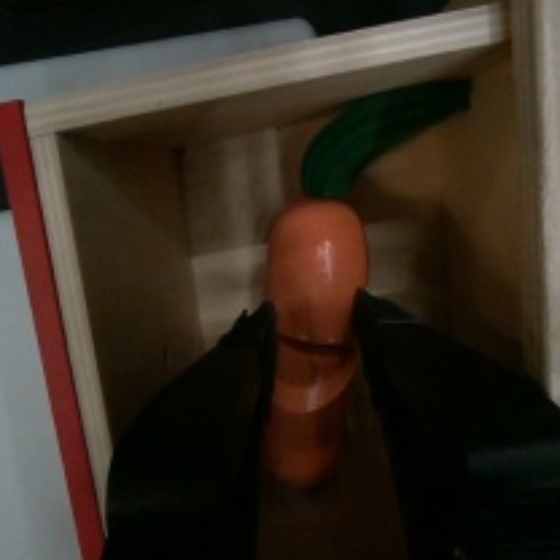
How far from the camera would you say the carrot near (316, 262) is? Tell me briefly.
The carrot near (316, 262) sits 5.1 in from the camera.

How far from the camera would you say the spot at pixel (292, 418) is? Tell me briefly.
The spot at pixel (292, 418) sits 5.3 in from the camera.

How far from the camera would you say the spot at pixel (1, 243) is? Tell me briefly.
The spot at pixel (1, 243) sits 7.0 in from the camera.

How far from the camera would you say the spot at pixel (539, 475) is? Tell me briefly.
The spot at pixel (539, 475) sits 2.7 in from the camera.

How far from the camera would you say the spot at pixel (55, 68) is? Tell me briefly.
The spot at pixel (55, 68) sits 6.9 in from the camera.

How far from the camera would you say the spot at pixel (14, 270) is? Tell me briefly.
The spot at pixel (14, 270) sits 7.1 in from the camera.

